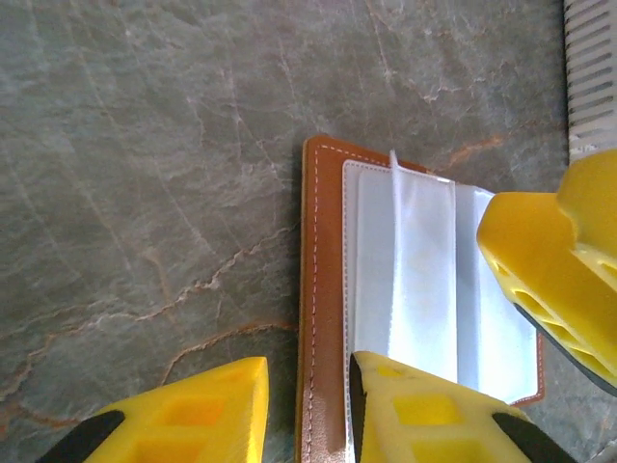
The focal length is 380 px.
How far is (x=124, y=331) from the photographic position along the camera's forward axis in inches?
3.47

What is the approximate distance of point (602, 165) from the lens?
0.201 ft

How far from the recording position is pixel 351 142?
0.14 m

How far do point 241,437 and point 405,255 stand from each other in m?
0.09

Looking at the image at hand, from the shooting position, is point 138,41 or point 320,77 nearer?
point 138,41

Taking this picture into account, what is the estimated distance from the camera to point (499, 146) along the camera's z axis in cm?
20.1

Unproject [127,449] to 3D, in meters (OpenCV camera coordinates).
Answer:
(-0.027, 0.033, 0.057)

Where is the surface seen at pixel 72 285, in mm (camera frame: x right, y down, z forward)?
(-51, 12, 83)

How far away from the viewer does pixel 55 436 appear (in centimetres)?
7.9

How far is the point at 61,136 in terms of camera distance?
8.3cm

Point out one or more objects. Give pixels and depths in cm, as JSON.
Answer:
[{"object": "brown leather wallet", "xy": [321, 289], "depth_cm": 11.2}]

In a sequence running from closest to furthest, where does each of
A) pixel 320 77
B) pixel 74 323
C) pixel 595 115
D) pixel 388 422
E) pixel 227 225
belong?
pixel 388 422, pixel 74 323, pixel 227 225, pixel 320 77, pixel 595 115

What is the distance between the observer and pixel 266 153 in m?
0.12

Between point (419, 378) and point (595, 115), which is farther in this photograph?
point (595, 115)

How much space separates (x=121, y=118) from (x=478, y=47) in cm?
18.5

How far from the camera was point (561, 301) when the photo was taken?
3.75 inches

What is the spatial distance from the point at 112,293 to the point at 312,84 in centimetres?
8.9

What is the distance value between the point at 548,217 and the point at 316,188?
2.47 inches
